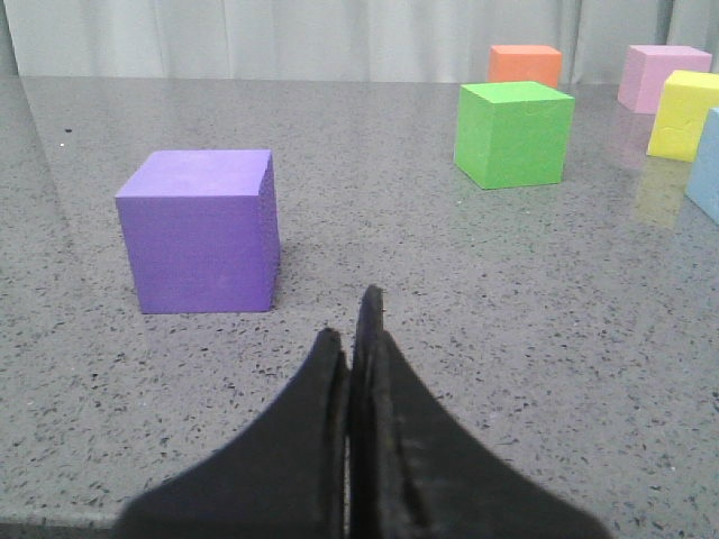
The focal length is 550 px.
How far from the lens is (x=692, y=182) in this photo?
1.236 feet

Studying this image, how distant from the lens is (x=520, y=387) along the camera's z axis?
213 millimetres

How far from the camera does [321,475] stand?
0.07 m

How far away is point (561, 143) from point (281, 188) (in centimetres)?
20.0

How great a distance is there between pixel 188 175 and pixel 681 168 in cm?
37.5

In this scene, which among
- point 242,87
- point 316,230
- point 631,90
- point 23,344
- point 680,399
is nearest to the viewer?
point 680,399

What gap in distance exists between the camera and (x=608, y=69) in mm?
704

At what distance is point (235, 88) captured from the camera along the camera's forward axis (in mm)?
692

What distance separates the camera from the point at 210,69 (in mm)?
734

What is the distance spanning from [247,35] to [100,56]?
0.663 feet

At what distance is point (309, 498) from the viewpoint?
60 millimetres

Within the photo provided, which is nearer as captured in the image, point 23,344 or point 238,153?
point 23,344

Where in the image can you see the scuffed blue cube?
(708, 181)

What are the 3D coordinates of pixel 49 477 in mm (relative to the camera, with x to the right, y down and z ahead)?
(-99, 74, 177)

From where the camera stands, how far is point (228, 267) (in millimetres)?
247

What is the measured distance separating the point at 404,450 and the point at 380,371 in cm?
2.6

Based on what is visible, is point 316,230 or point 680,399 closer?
point 680,399

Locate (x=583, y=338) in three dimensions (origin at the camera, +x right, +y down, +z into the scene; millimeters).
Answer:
(97, 41, 241)
